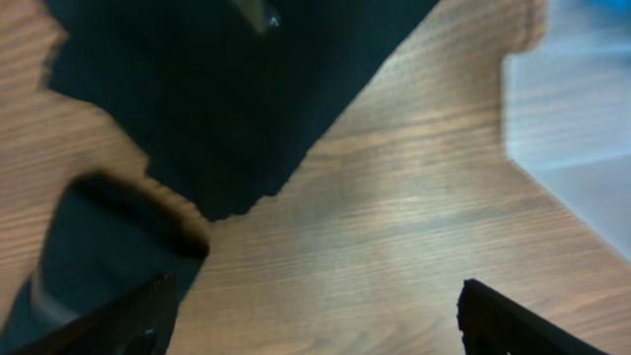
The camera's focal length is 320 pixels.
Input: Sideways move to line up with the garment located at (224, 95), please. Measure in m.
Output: For the garment located at (224, 95): 0.053 m to the left.
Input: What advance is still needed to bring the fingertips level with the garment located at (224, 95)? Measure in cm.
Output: That'd be 11.7 cm.
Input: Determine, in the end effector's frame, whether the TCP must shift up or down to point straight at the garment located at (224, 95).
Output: In the gripper's own frame, the vertical direction toward the garment located at (224, 95) is up.
